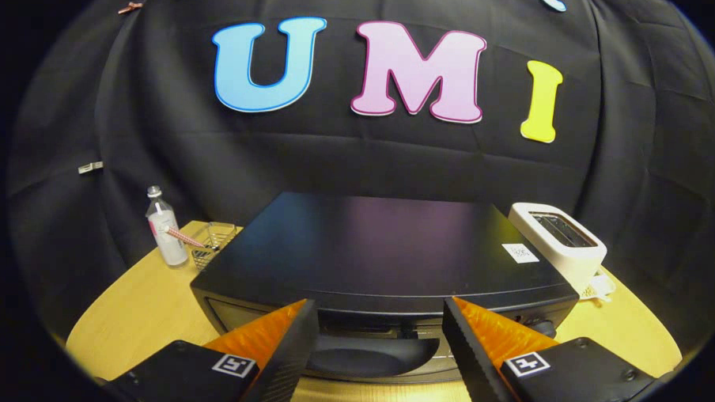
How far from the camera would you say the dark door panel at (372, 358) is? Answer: 132mm
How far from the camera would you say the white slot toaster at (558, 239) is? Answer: 298mm
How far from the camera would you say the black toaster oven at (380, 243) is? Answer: 234mm
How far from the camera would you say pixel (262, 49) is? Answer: 529mm
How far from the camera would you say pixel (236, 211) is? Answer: 688mm
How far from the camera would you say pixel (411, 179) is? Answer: 681mm
